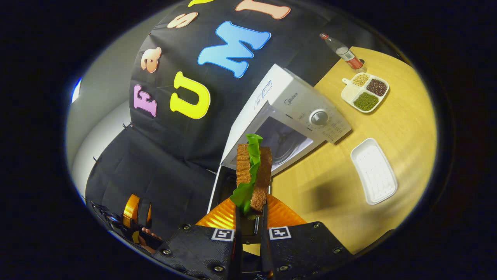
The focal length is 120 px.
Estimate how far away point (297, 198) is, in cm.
35.6
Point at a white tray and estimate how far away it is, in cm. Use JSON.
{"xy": [347, 91], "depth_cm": 28.3}
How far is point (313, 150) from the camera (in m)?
0.399
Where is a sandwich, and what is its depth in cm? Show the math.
Pixel: (254, 158)
Edge pixels: (236, 174), (269, 179)
Size in pixels = sqrt((269 - 236)^2 + (179 - 174)^2) = 33 px
Real size: about 3.5 cm
Depth = focal length * real size / size in pixels = 120 * 3.5 / 33 = 12.7 cm
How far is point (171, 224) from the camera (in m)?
0.786
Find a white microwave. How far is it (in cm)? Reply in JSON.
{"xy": [289, 114], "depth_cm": 24.8}
